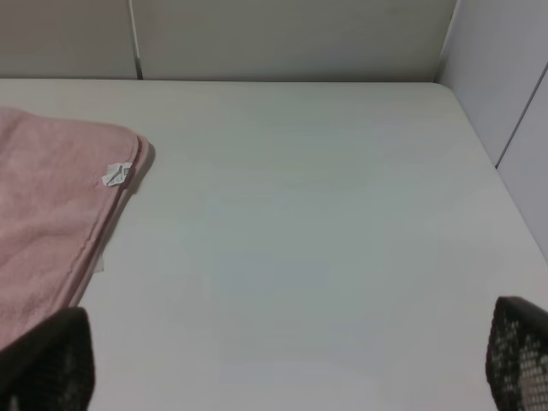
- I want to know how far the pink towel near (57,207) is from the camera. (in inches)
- 19.4 inches
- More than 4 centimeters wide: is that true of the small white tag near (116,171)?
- No
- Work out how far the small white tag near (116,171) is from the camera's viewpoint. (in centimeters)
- 53.4 centimeters
